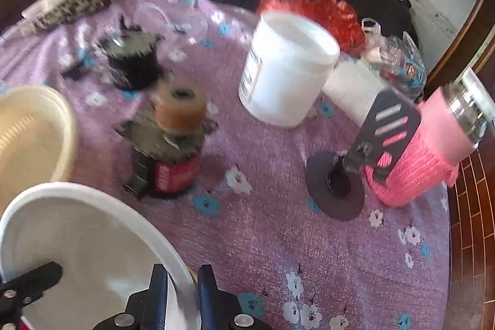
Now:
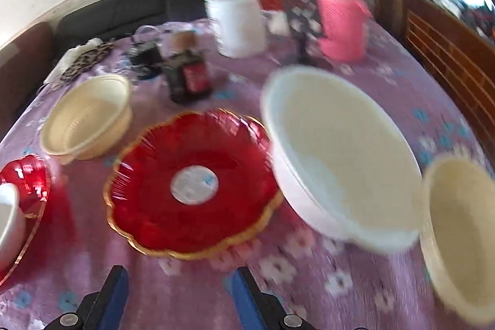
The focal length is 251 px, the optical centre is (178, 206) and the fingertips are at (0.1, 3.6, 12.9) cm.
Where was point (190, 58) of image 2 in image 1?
[173, 152]
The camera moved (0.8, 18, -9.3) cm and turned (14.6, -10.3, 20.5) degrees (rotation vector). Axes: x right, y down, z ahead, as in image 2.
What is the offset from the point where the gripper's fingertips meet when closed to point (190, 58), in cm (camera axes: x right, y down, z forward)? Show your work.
Same point in image 1: (173, 152)
Lens distortion: too large to triangulate
Depth ≈ 26.5 cm
Right of the camera ≈ 1.4 cm
Down from the camera ≈ -18.0 cm
Offset = (right, down, depth) − fingertips = (1.4, -18.0, 26.5) − (0.1, 3.6, 12.9) = (1.3, -21.6, 13.6) cm
If I closed now, would that point be between the fingertips? no
